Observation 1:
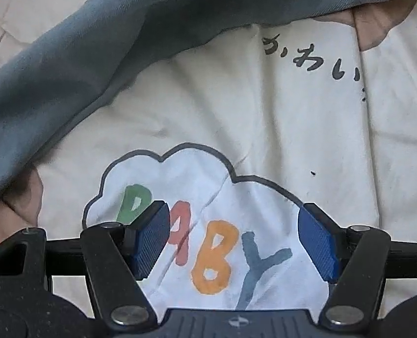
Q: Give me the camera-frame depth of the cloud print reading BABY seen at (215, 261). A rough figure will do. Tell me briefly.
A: Somewhere near 0.22 m.
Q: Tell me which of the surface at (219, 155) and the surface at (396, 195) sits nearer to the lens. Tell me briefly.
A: the surface at (396, 195)
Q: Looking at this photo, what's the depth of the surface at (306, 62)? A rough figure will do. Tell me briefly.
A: The depth is 0.22 m.
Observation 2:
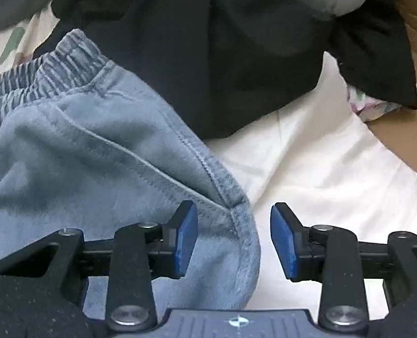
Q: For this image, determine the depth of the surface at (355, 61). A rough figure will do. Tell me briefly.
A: Around 0.31 m.
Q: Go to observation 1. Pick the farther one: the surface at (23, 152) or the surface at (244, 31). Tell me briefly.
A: I'd go with the surface at (23, 152).
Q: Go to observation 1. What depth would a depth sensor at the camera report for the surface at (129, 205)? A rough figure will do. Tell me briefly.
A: I'd say 0.26 m.
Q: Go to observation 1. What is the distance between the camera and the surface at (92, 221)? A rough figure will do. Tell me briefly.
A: The depth is 0.27 m.
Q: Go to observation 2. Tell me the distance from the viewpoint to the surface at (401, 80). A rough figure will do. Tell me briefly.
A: It's 0.34 m away.
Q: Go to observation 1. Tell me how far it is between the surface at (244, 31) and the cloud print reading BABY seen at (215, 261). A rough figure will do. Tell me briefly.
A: Roughly 0.16 m in a straight line.
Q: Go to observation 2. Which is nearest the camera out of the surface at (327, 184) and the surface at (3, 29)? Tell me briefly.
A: The surface at (327, 184), it seems.
